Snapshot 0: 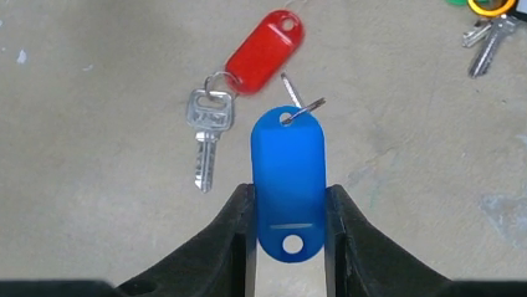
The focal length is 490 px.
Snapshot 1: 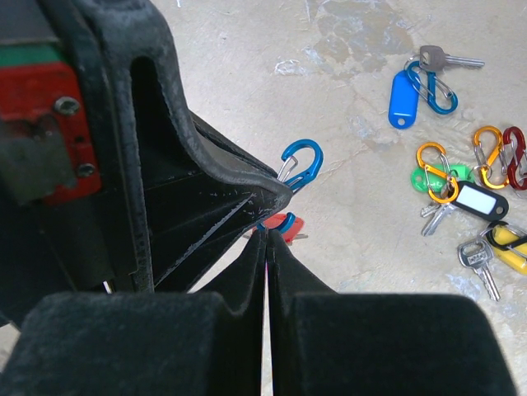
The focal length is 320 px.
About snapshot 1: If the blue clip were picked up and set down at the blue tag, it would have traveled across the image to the right.
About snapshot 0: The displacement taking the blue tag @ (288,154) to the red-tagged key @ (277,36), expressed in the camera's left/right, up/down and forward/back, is 1 centimetre left, 6 centimetres up and 10 centimetres forward.
